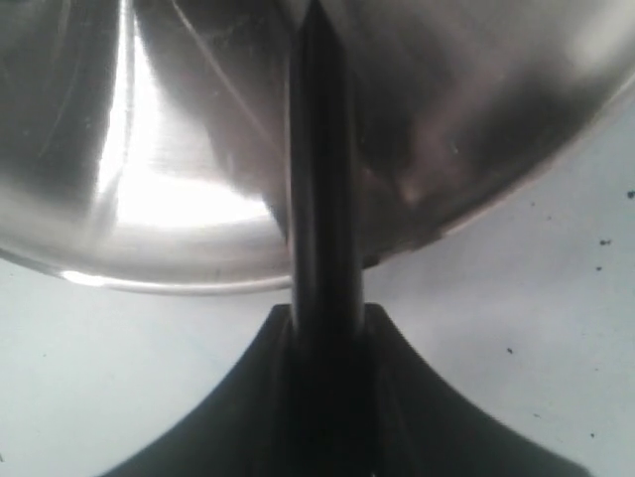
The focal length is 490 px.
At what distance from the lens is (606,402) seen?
139mm

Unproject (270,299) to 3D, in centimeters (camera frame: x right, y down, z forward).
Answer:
(-1.3, 2.4, 14.2)

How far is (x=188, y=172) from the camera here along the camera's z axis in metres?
0.130

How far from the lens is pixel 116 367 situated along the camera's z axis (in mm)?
158

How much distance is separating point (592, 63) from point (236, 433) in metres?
0.105

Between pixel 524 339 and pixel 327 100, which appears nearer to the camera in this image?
pixel 327 100

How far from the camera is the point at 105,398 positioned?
0.163 meters

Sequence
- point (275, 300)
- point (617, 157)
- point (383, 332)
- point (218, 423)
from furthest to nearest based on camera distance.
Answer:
point (275, 300), point (617, 157), point (383, 332), point (218, 423)

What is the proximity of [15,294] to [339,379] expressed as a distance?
0.381ft

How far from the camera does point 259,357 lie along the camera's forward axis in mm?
87

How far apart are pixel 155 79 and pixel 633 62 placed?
0.111 m

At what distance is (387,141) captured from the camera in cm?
12.2

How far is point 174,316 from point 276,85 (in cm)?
7.6

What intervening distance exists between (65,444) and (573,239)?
0.176 m

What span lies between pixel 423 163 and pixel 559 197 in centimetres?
3.5

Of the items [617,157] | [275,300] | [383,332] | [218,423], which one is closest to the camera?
[218,423]

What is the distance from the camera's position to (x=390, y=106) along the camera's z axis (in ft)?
0.391

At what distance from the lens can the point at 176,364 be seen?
6.08 inches

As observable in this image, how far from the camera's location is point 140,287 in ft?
0.471

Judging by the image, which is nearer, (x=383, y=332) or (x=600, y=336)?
(x=383, y=332)

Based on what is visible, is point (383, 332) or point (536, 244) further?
point (536, 244)

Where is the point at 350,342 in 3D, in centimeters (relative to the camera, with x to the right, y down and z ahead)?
(0.7, 2.5, 9.7)

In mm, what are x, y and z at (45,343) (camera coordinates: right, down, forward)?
(-88, 41, 159)
